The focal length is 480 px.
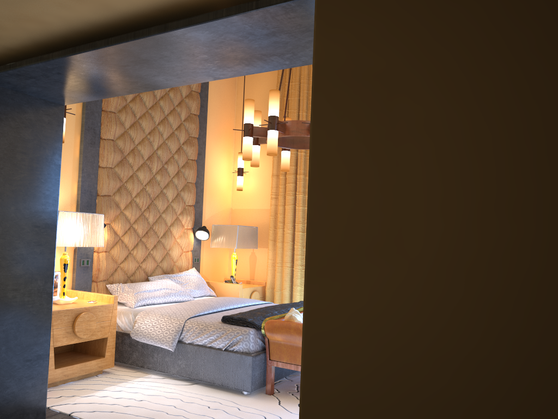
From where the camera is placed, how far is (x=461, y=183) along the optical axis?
869mm

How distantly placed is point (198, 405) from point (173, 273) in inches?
97.9

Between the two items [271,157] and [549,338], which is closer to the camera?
[549,338]

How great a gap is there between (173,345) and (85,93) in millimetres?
2206

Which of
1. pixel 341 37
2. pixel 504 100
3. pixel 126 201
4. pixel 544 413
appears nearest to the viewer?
pixel 544 413

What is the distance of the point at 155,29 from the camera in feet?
6.74

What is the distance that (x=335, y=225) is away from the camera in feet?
3.24

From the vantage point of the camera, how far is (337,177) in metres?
0.99

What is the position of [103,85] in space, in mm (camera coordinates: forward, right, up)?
(2786, -1013, 773)

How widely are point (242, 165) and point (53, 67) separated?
4.26 metres

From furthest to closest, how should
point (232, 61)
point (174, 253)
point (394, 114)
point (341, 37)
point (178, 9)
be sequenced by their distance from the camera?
point (174, 253) → point (232, 61) → point (178, 9) → point (341, 37) → point (394, 114)

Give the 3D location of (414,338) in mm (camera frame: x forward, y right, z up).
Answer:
(895, 251, -220)

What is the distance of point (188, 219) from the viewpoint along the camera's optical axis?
240 inches

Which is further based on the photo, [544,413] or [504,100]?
[504,100]

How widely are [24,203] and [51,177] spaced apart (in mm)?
252

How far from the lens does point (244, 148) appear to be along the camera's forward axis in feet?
13.8

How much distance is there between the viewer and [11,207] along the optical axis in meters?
2.96

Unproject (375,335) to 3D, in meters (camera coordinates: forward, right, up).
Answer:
(0.93, 0.19, -0.22)

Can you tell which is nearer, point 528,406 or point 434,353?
point 528,406

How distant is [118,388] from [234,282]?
8.08 feet

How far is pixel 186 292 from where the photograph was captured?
5327 mm

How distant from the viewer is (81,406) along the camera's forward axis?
348 cm

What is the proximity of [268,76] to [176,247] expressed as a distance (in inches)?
109
